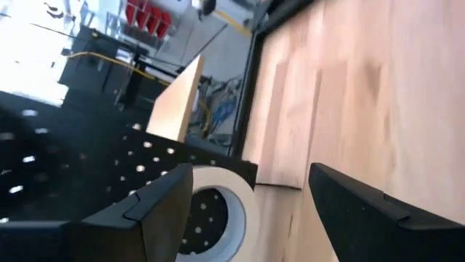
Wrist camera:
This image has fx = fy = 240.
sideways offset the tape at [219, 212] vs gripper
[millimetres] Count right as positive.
-28
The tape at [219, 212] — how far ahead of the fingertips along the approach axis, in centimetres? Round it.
12
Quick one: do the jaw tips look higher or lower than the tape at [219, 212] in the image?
higher
